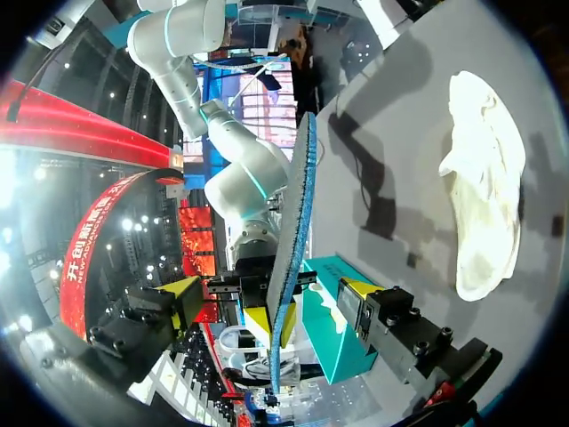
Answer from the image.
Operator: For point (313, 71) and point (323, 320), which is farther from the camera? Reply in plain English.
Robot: Point (313, 71).
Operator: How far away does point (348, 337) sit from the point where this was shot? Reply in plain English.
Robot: Looks like 33.7 cm.
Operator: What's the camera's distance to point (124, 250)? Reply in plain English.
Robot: The camera is 411.2 cm from point (124, 250).
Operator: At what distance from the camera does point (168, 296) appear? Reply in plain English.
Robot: 7.1 cm, roughly.
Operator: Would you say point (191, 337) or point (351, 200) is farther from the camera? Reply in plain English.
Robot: Point (191, 337), I'd say.
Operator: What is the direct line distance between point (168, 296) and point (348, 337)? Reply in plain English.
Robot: Just about 42.0 cm.
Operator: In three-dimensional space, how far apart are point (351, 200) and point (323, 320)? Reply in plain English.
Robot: Looks like 51.6 cm.
